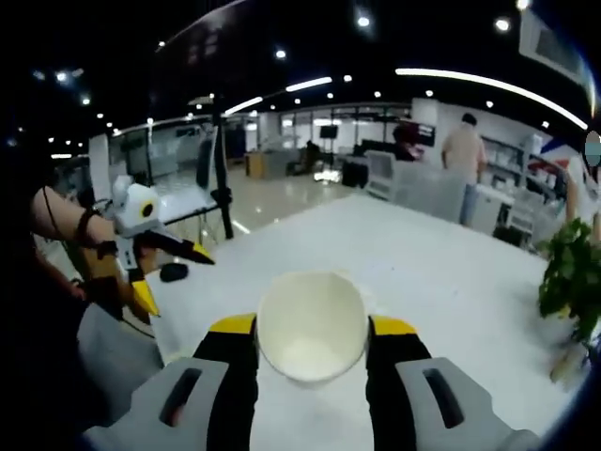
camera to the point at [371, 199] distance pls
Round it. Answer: Around 118 cm.
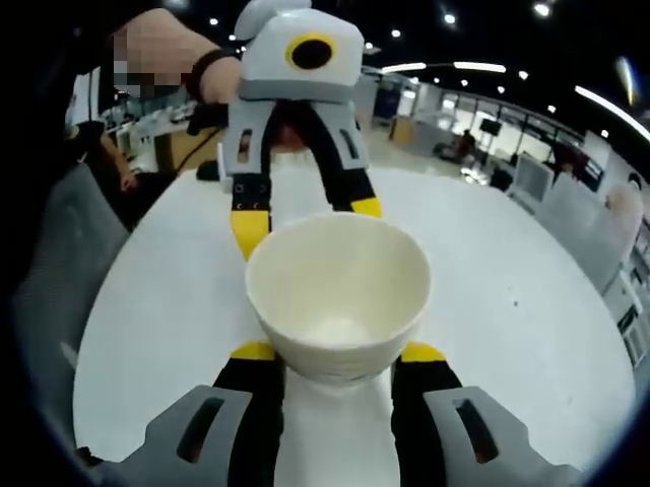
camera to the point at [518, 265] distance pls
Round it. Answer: Around 32 cm.
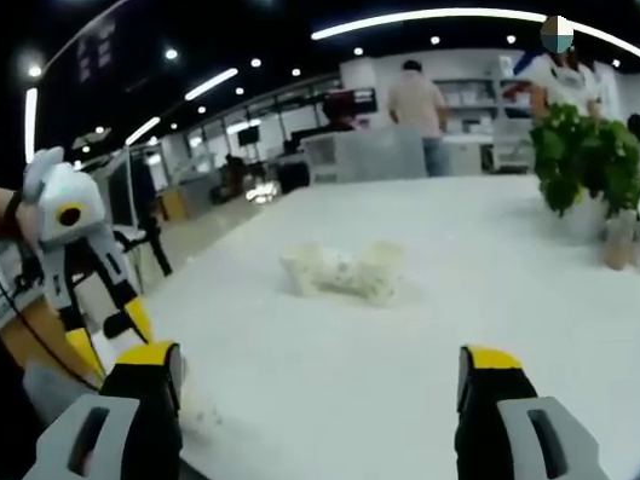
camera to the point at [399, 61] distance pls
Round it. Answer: Around 393 cm.
